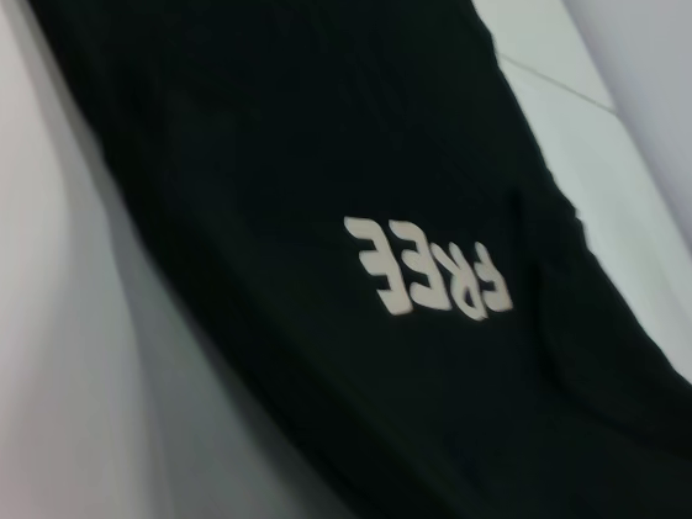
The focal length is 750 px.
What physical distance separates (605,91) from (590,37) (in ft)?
0.287

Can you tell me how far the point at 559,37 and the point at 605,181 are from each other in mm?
235

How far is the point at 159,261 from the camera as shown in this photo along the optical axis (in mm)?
276

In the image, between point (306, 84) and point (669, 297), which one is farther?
point (669, 297)

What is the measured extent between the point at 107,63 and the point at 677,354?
2.052 feet

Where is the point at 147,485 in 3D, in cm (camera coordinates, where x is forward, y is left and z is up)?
(23.0, 6.1, -6.9)

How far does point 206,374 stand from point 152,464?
4.1 centimetres

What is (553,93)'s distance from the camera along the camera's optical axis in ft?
2.688

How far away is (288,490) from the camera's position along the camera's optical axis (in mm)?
271

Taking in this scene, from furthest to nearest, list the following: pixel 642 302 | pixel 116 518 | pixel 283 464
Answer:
pixel 642 302
pixel 283 464
pixel 116 518

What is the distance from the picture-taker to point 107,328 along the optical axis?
9.71 inches

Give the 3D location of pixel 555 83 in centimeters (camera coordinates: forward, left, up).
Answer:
(84.6, -23.1, 19.5)

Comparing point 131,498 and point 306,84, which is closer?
point 131,498

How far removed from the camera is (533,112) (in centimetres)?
73.0

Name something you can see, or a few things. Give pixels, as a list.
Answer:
- lettering (432, 264)

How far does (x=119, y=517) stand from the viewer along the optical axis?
21.8cm

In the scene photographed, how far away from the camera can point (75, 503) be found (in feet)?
0.690

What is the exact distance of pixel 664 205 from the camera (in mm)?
977
